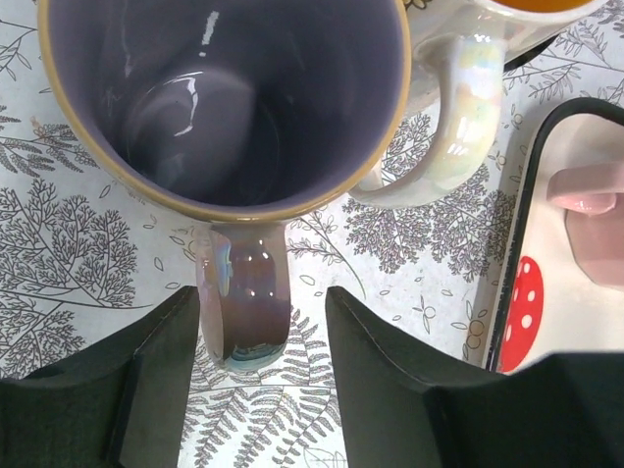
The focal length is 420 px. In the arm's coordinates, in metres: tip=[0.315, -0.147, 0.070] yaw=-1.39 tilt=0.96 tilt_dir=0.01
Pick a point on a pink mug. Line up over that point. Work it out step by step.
Pink mug: pixel (622, 249)
Where the gripper would land: (264, 290)
Offset right in the picture ~ 0.201 m
Offset up in the picture ~ 0.018 m
Picture right, in the arm's axes = (cos(yaw), sin(yaw)) = (cos(-1.39), sin(-1.39)) = (0.180, -0.984)
Picture up, in the arm's axes = (-sin(yaw), cos(yaw)) = (0.984, 0.180)
Move = offset right * picture right + offset up * picture up = 0.201 * (0.180, -0.984) + 0.018 * (0.984, 0.180) = (0.054, -0.195) m
New position = tip + move = (0.315, -0.147) + (0.054, -0.195) = (0.369, -0.342) m
Distance to move = sqrt(0.054**2 + (-0.195)**2) = 0.202 m
Lined up before moving (within 0.02 m)? 0.202 >= 0.02, so no
